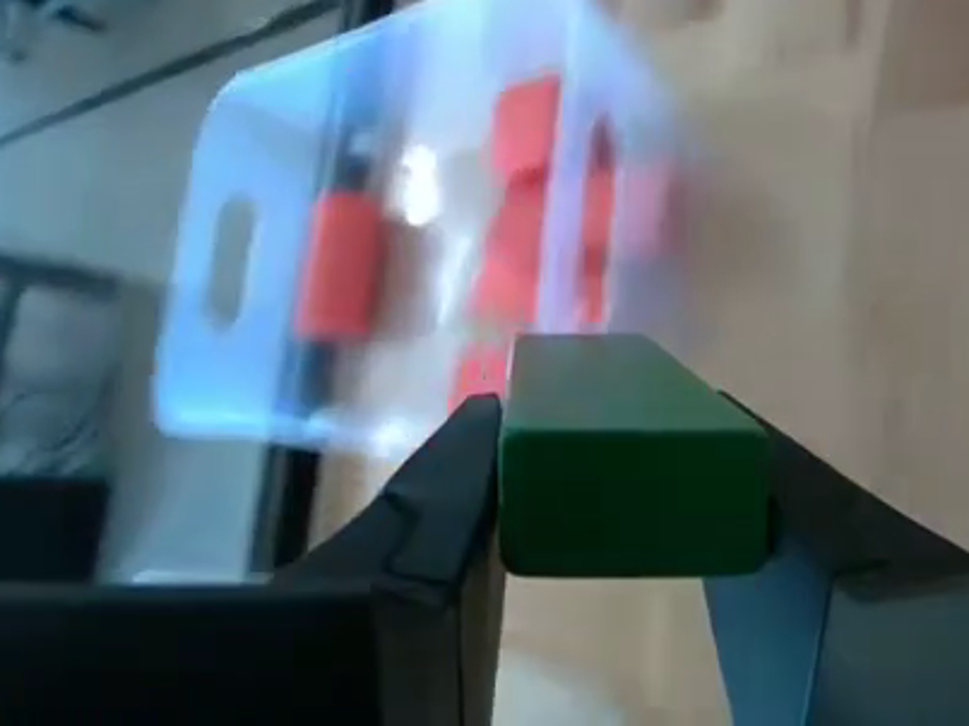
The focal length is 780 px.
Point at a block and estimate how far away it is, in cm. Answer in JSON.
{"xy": [633, 457], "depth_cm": 7.2}
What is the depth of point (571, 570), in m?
0.073
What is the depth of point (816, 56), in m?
0.232
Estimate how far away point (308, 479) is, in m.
0.347
